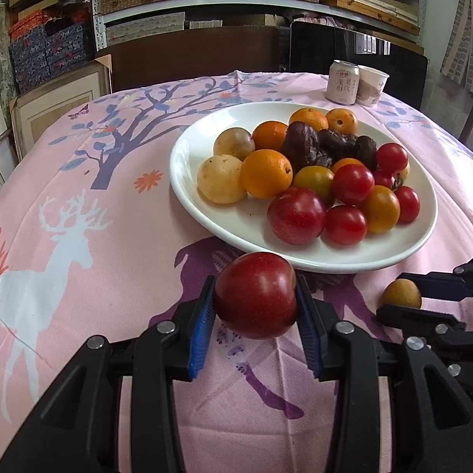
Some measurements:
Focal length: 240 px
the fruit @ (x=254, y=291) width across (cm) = 3.5
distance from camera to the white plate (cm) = 18.0
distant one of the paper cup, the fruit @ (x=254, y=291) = paper cup
